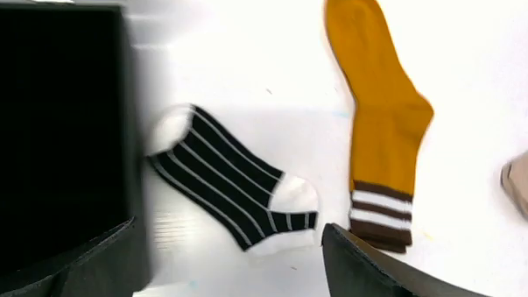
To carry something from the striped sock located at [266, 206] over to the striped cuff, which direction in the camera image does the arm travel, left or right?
right
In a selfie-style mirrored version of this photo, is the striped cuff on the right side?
no
